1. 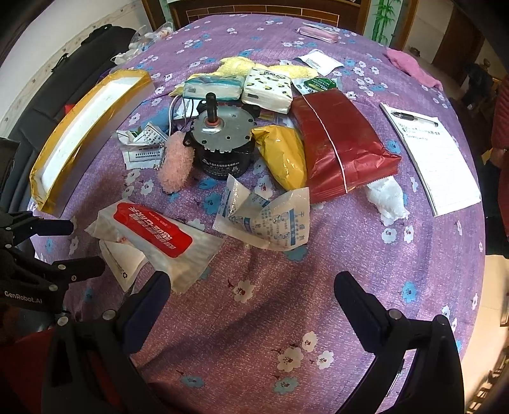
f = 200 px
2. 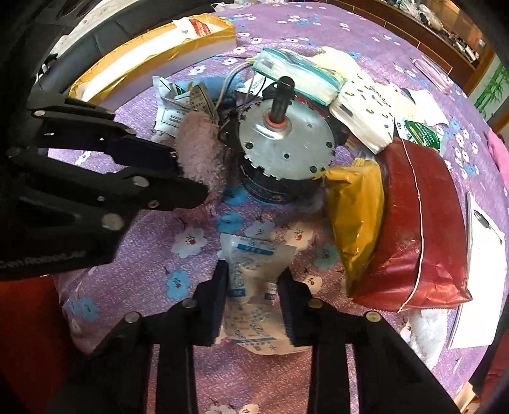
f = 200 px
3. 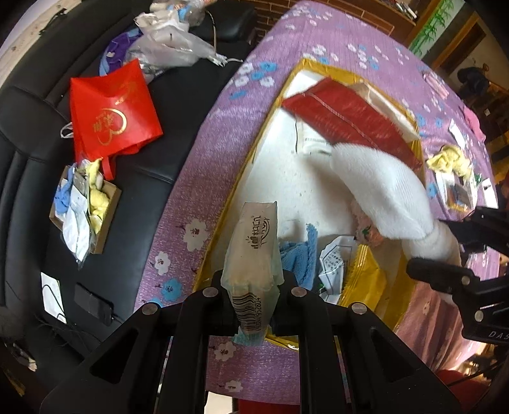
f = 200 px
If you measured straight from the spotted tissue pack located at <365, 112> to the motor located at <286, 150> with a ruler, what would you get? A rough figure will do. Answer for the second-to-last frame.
77 millimeters
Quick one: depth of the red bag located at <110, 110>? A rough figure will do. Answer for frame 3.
370 millimeters
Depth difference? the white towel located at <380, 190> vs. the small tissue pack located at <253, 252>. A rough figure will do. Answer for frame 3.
31 millimeters
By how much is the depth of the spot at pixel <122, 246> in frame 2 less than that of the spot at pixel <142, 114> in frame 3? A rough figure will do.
282 millimeters
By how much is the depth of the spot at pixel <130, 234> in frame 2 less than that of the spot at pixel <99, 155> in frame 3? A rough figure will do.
273 millimeters
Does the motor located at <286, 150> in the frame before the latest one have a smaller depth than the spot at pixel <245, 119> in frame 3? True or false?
True
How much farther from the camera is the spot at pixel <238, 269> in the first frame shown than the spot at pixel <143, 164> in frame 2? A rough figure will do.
66 millimeters
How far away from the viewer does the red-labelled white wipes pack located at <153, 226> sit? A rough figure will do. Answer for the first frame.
154 millimeters
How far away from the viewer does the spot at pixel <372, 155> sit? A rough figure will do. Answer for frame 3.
107 millimeters
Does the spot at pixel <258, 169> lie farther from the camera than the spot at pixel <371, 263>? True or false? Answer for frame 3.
True
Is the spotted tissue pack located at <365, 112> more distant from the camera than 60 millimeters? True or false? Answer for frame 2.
True
